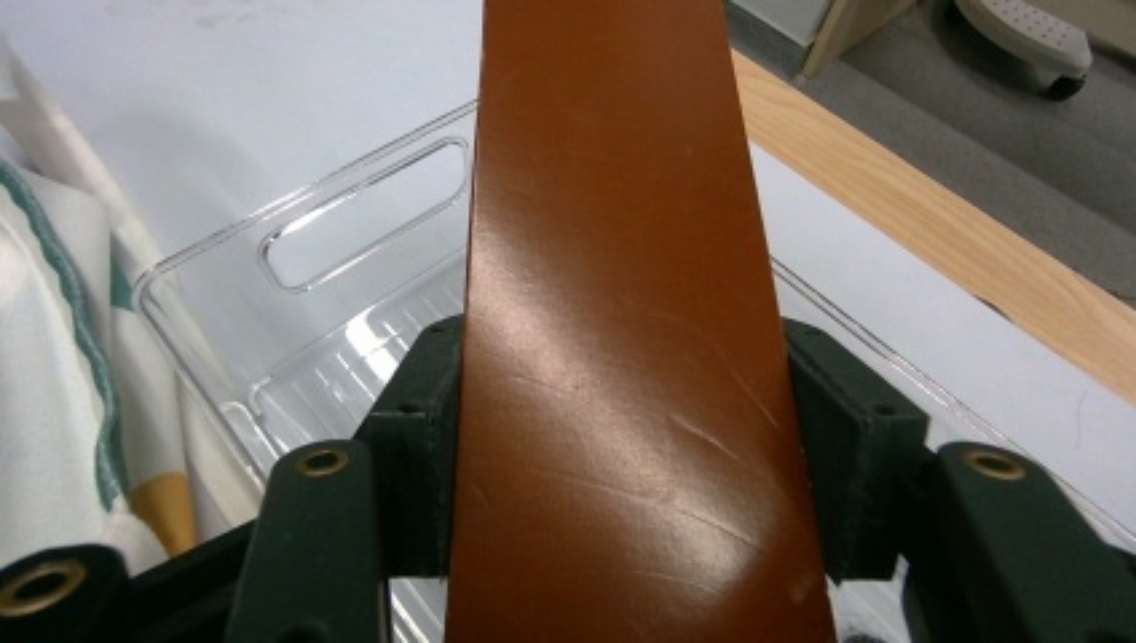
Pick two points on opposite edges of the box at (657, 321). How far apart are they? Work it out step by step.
Real size ≈ 4.7 cm
Edge pixels: (467, 321), (781, 321)
Size in the image = 781 - 467 = 314 px
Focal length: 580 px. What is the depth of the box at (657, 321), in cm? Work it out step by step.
Depth = focal length * real size / size in the image = 580 * 4.7 / 314 = 8.7 cm
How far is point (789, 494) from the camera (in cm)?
7.7
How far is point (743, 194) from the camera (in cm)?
9.7
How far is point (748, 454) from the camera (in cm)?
7.9
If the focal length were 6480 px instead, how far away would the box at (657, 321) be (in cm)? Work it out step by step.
Depth = focal length * real size / size in the image = 6480 * 4.7 / 314 = 97.0 cm
